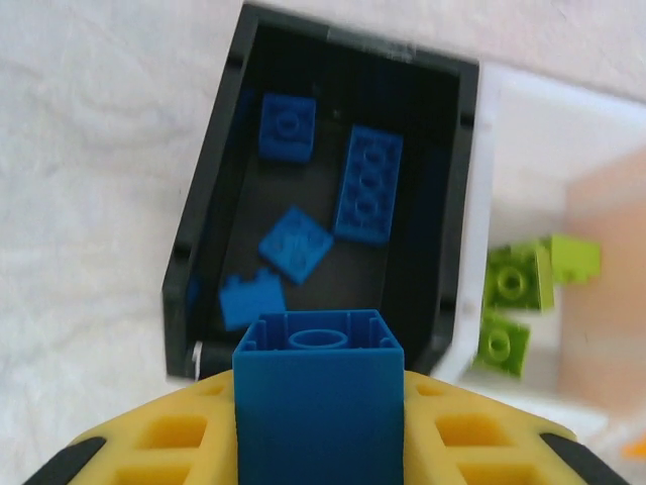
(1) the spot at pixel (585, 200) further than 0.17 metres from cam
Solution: yes
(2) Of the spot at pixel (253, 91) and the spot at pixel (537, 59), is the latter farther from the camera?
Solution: yes
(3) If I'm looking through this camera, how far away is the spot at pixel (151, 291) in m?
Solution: 0.228
